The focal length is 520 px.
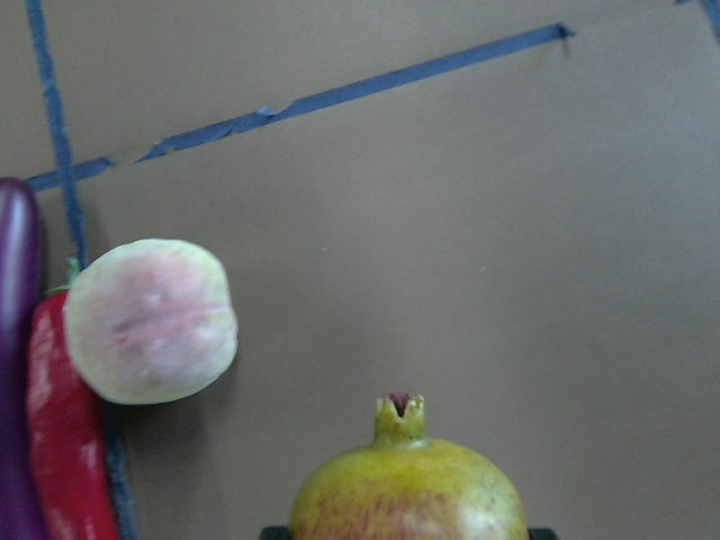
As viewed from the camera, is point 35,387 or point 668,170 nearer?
point 35,387

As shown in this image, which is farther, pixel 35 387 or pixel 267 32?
pixel 267 32

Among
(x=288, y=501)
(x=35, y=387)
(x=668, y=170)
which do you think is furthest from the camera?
(x=668, y=170)

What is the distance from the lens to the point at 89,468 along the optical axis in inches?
9.38

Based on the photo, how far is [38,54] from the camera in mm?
322

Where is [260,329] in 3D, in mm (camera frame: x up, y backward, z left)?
(-33, -286, 56)

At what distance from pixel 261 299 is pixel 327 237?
51mm

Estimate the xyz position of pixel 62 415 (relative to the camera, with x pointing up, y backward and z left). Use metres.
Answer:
(-0.069, -0.241, 0.139)

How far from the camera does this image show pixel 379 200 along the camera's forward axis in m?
0.298

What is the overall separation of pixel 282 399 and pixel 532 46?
0.828ft

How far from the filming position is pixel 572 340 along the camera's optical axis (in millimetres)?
282

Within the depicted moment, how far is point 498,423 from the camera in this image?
0.901ft

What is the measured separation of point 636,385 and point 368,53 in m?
0.242

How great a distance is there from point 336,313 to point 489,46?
0.184 m

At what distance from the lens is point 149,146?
0.308 m

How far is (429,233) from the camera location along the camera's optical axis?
29.4cm

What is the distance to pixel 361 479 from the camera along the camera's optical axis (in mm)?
144

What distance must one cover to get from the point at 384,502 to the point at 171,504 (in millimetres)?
181

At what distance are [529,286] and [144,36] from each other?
0.276 meters

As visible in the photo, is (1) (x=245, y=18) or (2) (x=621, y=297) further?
(1) (x=245, y=18)

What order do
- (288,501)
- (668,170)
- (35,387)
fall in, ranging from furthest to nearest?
(668,170)
(288,501)
(35,387)

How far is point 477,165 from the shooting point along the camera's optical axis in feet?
0.985

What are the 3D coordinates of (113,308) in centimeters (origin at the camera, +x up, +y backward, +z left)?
(-1.7, -22.2, 10.6)
